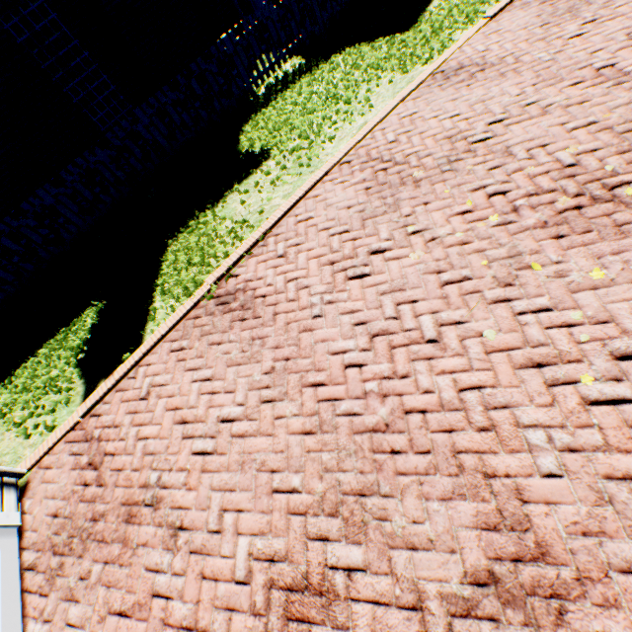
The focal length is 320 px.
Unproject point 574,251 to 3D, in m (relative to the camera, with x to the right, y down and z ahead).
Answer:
(2.47, -0.62, 3.02)

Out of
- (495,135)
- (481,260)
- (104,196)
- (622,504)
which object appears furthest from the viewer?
(104,196)

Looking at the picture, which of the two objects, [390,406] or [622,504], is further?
[390,406]

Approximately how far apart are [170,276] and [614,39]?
7.47 m

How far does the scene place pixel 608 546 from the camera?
1958 mm

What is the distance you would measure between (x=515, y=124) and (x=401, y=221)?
6.92ft

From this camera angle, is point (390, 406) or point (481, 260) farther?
point (481, 260)

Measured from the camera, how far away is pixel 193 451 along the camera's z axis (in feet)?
11.3

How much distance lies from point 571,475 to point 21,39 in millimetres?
12486

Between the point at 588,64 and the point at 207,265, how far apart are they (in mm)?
6197

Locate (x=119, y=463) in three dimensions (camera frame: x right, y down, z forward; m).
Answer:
(-2.31, 1.74, 3.72)

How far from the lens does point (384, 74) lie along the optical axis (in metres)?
6.52

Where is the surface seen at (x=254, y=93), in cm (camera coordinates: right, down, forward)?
(-160, -577, 819)

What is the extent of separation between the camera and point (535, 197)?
350 centimetres

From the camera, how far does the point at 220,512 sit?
2.97 m

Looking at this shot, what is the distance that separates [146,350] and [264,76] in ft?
27.3

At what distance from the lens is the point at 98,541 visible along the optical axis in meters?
3.29

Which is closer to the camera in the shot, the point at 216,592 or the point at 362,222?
the point at 216,592

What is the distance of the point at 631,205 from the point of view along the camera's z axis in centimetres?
305

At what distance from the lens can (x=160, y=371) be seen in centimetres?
429

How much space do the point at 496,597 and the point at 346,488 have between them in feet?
3.82

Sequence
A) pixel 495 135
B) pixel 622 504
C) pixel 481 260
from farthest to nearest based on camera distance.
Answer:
pixel 495 135, pixel 481 260, pixel 622 504

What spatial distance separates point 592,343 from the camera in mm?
2562
